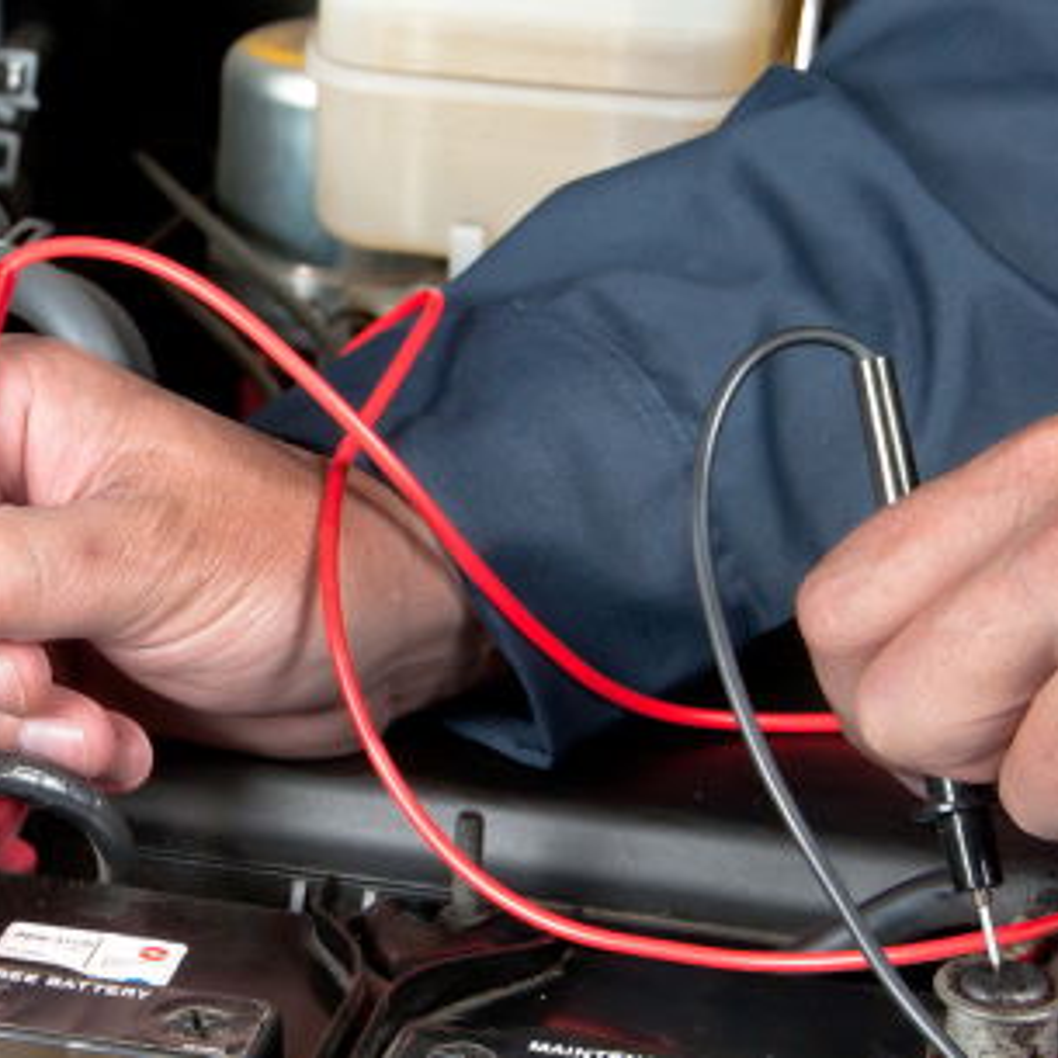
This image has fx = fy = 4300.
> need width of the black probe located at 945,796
I'd say 1.3 centimeters.
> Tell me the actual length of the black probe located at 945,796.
Around 11.8 centimeters long.
